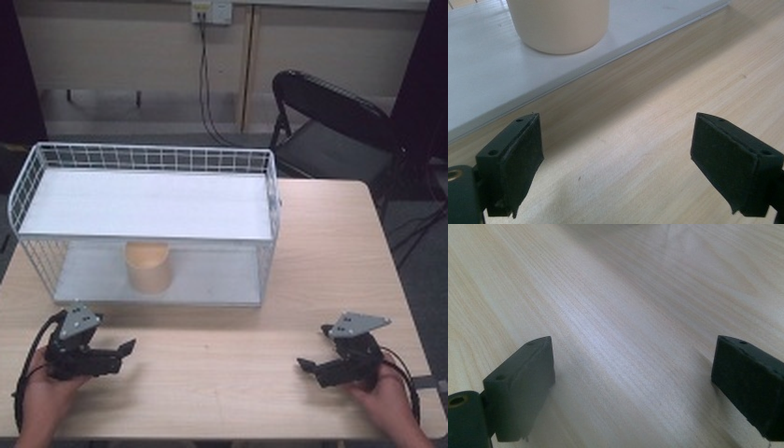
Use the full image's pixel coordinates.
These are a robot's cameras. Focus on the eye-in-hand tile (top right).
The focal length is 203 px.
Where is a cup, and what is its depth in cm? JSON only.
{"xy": [559, 23], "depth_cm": 15.3}
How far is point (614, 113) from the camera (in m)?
0.162
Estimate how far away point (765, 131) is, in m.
0.154
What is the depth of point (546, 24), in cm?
15.3
